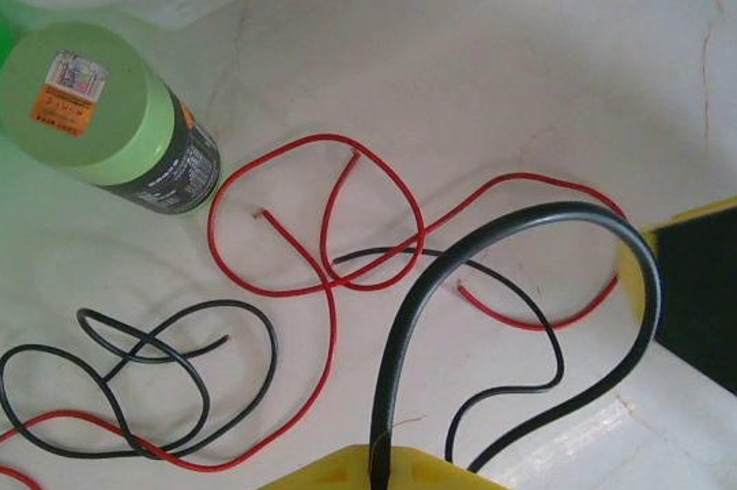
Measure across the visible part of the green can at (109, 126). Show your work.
Actual size ≈ 4.7 cm
Opposite edges: (85, 182), (141, 56)
Size in the image = √((141 − 85)² + (182 − 56)²) = 138 px
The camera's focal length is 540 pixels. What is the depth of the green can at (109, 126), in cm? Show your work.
Distance = focal length × actual size / size in the image = 540 × 4.7 / 138 = 18.4 cm
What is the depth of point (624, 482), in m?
0.283
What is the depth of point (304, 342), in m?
0.278
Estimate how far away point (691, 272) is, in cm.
15.4
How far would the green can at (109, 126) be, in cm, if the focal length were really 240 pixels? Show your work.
Distance = focal length × actual size / size in the image = 240 × 4.7 / 138 = 8.2 cm
